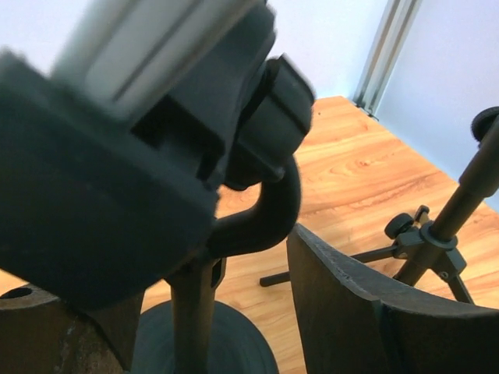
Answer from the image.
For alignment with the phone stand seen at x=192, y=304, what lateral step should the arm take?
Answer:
The arm's lateral step to align the jaws with the phone stand seen at x=192, y=304 is 0.4 inches to the left.
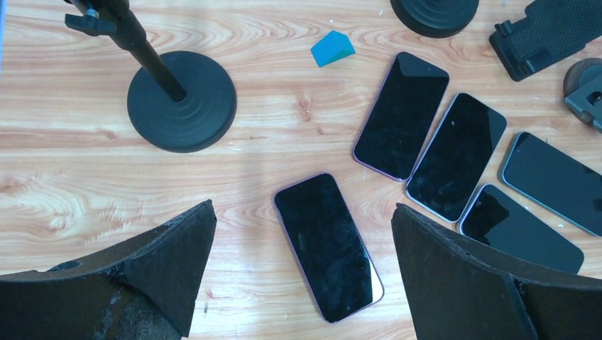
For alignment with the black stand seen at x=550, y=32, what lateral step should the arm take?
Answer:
The arm's lateral step to align the jaws with the black stand seen at x=550, y=32 is 10.5 inches to the right.
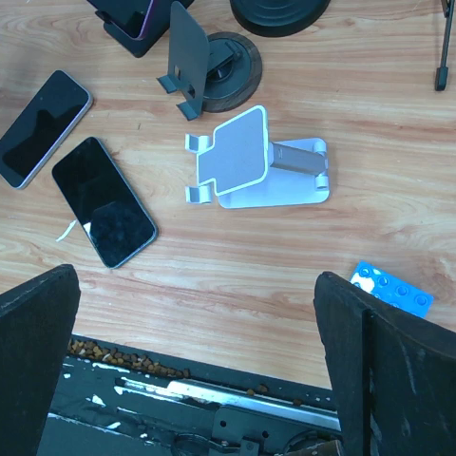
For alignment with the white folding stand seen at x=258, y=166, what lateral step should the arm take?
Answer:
The arm's lateral step to align the jaws with the white folding stand seen at x=258, y=166 is 1.7 inches to the right.
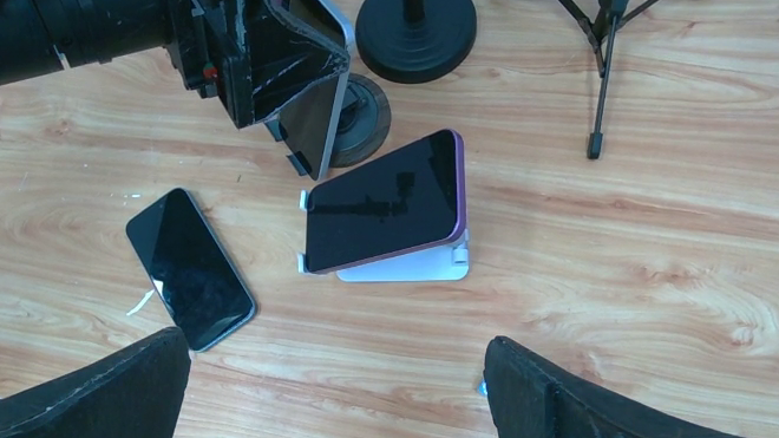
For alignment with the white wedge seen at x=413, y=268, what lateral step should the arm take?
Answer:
The arm's lateral step to align the jaws with the white wedge seen at x=413, y=268 is 2.2 inches to the right.
